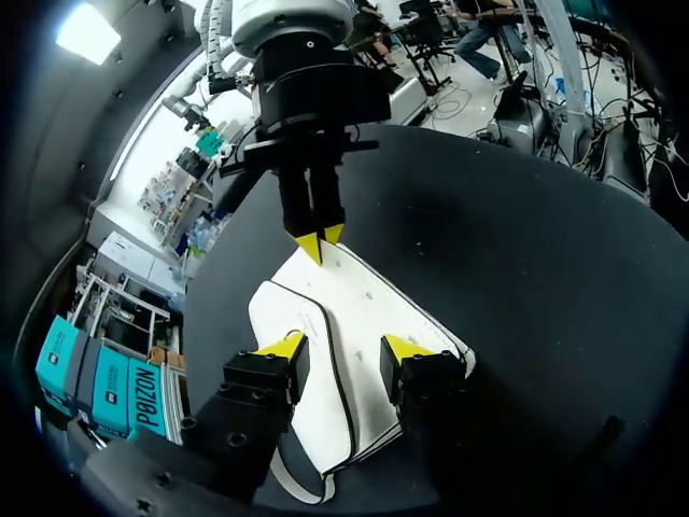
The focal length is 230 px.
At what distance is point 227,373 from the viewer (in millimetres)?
75

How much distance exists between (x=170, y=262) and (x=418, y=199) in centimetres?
476.3

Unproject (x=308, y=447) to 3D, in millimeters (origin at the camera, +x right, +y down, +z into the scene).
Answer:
(-35, 186, 163)

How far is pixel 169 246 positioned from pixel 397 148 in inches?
189.32

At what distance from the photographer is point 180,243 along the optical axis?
3.590 meters

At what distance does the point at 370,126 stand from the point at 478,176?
0.840ft

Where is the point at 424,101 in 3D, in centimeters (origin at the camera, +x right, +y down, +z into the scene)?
(67.1, -128.7, 148.9)

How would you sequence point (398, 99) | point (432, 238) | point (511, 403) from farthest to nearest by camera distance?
point (398, 99)
point (432, 238)
point (511, 403)

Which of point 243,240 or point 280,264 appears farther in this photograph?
point 243,240

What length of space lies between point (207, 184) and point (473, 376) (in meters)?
4.451

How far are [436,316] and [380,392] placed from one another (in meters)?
0.075

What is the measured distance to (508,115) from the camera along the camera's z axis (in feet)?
2.284

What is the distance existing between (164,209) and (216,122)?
6.466 ft

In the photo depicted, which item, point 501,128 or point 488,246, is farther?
point 501,128

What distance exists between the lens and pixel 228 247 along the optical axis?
0.541 m

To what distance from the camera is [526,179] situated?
159 mm

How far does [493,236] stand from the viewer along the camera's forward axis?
0.165m

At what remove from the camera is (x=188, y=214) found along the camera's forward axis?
11.778 feet

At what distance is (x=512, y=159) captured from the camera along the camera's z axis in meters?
0.176

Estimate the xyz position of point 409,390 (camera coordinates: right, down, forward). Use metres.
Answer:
(0.024, 0.049, 0.071)

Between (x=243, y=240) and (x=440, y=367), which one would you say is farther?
(x=243, y=240)

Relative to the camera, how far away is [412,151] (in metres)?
0.275

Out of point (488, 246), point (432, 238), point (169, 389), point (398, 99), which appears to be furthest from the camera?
point (398, 99)
